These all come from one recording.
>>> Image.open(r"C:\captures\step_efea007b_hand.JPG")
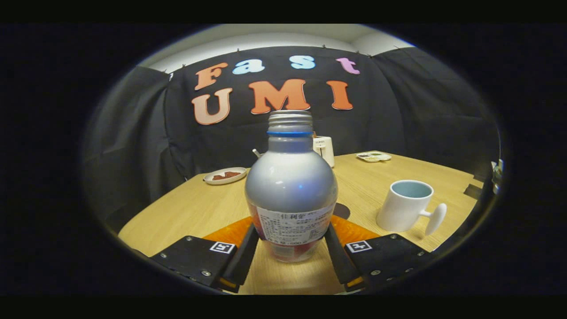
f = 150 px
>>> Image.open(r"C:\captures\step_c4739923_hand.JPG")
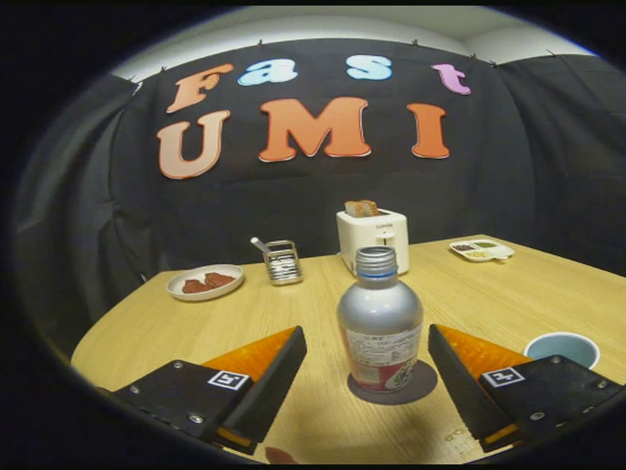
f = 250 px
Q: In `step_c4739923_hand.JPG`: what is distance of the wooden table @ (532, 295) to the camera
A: The wooden table @ (532, 295) sits about 26.3 centimeters away.
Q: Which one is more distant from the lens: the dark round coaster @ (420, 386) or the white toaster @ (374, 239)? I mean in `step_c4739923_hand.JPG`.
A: The white toaster, by depth.
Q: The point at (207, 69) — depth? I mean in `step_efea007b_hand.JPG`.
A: Maybe 59.8 centimeters.
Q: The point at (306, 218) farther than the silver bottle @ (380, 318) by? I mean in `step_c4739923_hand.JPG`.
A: Roughly 54.8 centimeters.
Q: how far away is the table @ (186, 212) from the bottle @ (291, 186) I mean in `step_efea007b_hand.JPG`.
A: It's about 34.7 centimeters.
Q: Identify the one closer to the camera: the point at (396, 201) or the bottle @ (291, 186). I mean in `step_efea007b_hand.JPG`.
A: The bottle @ (291, 186) sits closer.
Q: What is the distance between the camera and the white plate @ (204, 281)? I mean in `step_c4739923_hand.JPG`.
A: Its depth is about 52.2 centimeters.
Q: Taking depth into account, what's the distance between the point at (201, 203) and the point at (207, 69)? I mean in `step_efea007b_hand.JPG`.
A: They're about 87.9 centimeters apart.
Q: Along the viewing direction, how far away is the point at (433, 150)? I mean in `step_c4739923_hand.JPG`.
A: It's 64.9 centimeters away.
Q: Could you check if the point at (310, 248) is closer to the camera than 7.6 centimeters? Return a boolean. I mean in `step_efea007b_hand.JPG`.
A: false
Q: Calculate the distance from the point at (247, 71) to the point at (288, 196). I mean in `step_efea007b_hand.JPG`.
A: I'd say 84.7 centimeters.
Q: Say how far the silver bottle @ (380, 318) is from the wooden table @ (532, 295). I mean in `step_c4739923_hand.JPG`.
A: Estimated: 32.9 centimeters.
